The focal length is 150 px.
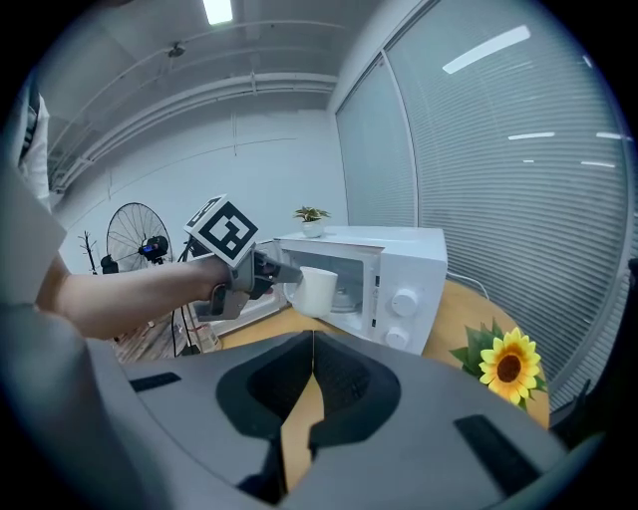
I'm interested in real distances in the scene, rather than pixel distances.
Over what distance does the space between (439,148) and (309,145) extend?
1.698m

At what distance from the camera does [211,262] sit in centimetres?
17.8

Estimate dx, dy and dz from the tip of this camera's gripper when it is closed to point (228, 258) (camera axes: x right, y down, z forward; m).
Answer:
(-0.096, -0.051, 0.054)

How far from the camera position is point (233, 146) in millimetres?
1578

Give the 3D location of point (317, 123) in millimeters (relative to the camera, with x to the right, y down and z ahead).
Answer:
(4, -1925, 1755)

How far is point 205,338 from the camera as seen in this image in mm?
305

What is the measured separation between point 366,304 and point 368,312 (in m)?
0.020

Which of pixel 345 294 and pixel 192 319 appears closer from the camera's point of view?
pixel 192 319

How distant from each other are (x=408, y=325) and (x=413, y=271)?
3.70 inches

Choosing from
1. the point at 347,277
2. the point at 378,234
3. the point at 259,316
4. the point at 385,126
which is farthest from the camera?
the point at 385,126

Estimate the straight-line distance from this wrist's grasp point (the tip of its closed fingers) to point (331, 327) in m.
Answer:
0.347

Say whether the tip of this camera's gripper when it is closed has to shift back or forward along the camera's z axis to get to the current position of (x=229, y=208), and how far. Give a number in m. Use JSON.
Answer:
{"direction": "forward", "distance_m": 0.053}

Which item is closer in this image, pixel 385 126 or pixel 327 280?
pixel 327 280

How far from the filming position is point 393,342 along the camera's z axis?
0.224 metres

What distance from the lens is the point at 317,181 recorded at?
191.5 centimetres

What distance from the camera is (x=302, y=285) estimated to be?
0.283 metres

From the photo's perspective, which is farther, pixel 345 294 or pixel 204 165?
pixel 204 165

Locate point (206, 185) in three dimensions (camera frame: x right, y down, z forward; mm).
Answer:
(-1427, -915, 1591)

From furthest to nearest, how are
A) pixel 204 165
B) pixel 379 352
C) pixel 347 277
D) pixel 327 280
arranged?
pixel 204 165 > pixel 347 277 > pixel 327 280 > pixel 379 352

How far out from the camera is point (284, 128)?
5.528 ft

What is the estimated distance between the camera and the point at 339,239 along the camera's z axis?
331 mm

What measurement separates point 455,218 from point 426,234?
0.631 m

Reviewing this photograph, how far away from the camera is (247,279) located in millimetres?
182

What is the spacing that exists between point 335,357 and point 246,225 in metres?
0.168

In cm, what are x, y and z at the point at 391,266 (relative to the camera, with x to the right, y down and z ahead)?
(11.1, 1.5, 21.3)

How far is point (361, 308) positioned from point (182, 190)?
242.2 cm

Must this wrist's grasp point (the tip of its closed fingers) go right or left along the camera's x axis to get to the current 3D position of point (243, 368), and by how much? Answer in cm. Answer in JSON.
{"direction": "left", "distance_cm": 2.7}
